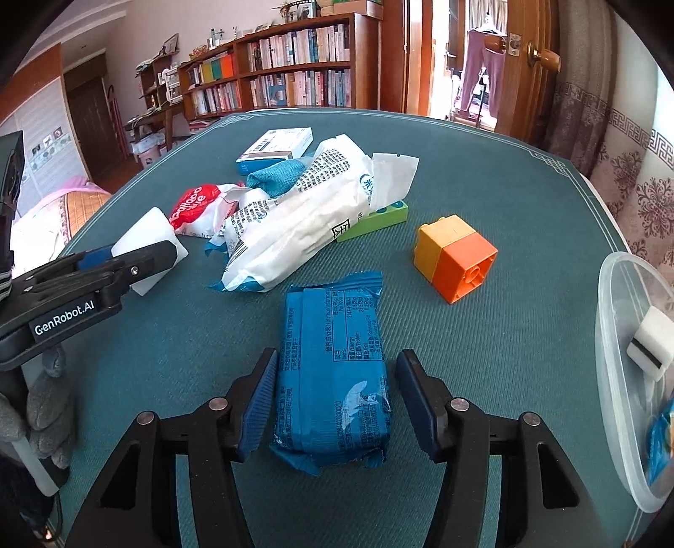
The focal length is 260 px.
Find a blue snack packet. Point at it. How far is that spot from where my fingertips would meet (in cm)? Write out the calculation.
Where the fingertips would meet: at (340, 357), depth ≈ 12.9 cm
Blue snack packet: at (333, 371), depth ≈ 10.3 cm
Ahead = object depth − fingertip depth = 10.3 − 12.9 = -2.6 cm
Right of the fingertips ≈ -0.3 cm
Down from the fingertips ≈ -0.1 cm
Distance = √(ahead² + right² + down²) = √((-2.6)² + (-0.3)² + (-0.1)²) = 2.6 cm
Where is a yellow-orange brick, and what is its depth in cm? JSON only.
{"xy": [457, 257], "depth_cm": 12.7}
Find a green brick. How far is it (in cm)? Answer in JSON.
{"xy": [379, 219], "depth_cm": 18.2}
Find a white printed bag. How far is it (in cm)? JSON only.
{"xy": [303, 211], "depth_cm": 13.7}
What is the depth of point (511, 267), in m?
0.160
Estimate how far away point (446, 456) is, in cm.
6.2
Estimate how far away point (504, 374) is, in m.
0.114
